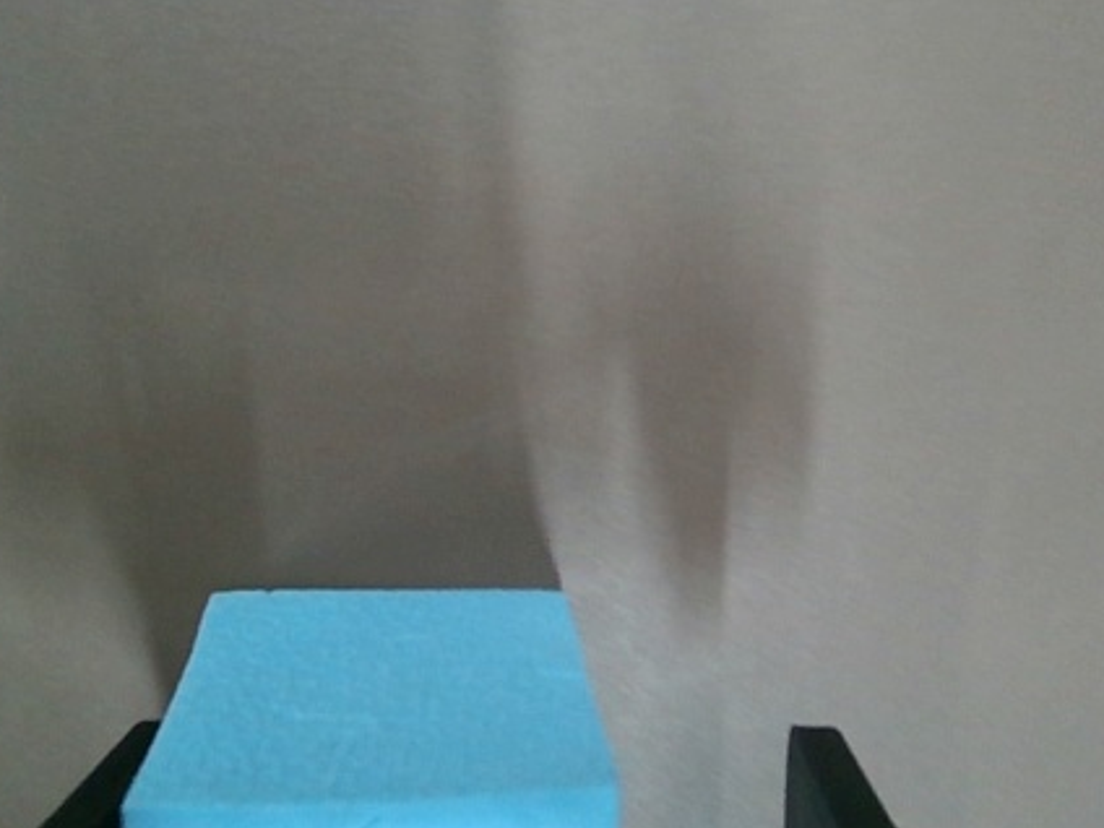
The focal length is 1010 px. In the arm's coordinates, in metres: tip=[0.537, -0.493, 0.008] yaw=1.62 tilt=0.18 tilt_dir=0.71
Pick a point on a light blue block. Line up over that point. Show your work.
Light blue block: at (373, 808)
Where the gripper would land: (489, 783)
Error right in the image ≈ -0.014 m
Error up in the image ≈ 0.028 m (measured parallel to the ground, though from here the point appears below the landing spot)
Image right, in the arm's axes = (cos(yaw), sin(yaw)) = (cos(1.62), sin(1.62)) = (-0.049, 0.999)
Image up, in the arm's axes = (-sin(yaw), cos(yaw)) = (-0.999, -0.049)
Move = error right × image right + error up × image up = -0.014 × (-0.049, 0.999) + 0.028 × (-0.999, -0.049) = (-0.027, -0.015) m
New position = tip + move = (0.537, -0.493) + (-0.027, -0.015) = (0.510, -0.508) m
Length of the move = √((-0.027)² + (-0.015)²) = 0.031 m
Already lined up (within 0.02 m)? 0.031 ≥ 0.02, so no
